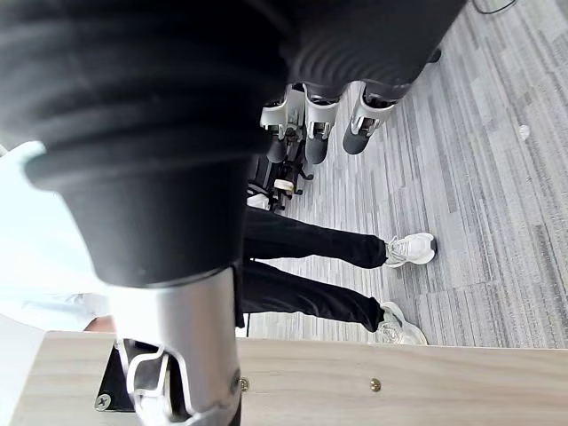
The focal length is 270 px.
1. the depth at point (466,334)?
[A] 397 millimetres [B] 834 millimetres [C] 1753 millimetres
B
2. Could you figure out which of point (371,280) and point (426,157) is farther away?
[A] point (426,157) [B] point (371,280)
B
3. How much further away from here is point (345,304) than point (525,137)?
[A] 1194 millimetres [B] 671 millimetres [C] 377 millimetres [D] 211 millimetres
C
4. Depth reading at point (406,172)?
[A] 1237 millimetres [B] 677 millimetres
A
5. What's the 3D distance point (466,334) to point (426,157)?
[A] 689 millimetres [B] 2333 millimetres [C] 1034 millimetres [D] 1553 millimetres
A
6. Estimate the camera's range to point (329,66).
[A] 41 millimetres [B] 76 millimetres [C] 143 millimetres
B
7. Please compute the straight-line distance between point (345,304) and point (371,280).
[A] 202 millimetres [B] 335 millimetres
B
